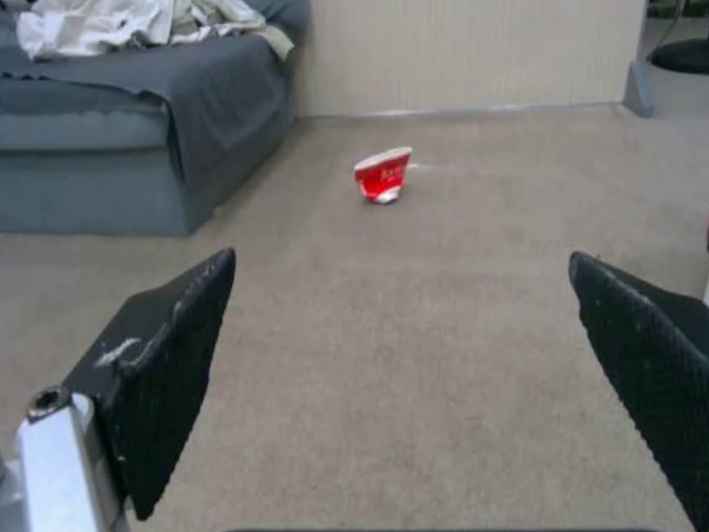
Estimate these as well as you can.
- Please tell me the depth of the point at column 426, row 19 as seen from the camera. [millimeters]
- 1373 mm
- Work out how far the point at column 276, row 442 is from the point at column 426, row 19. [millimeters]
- 1232 mm
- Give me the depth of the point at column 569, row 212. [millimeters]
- 878 mm
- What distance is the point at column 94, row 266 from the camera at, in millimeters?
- 851 mm
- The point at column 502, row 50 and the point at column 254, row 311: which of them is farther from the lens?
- the point at column 502, row 50
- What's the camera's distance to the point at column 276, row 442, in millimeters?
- 487 mm
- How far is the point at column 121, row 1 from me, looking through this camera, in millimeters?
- 1058 mm
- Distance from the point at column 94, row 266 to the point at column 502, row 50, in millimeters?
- 1293 mm
